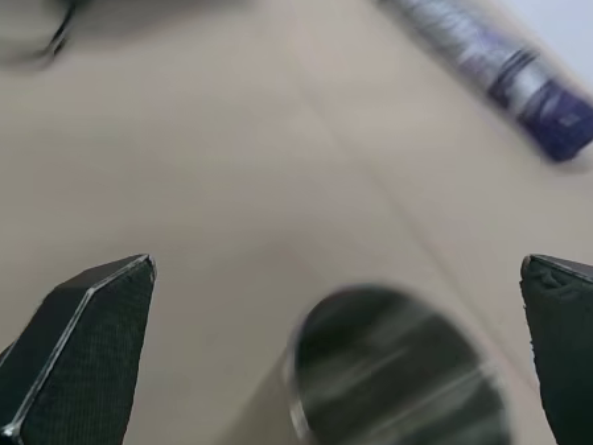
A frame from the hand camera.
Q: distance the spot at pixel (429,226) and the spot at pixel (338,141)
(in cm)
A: Approx. 7 centimetres.
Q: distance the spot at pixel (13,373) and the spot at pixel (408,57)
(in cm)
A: Approx. 40 centimetres.
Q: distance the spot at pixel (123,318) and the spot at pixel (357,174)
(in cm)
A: Approx. 23 centimetres.
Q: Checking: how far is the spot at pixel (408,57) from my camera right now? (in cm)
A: Approx. 42 centimetres.
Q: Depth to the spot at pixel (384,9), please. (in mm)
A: Approx. 451 millimetres.
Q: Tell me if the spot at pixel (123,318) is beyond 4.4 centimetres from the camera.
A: Yes.
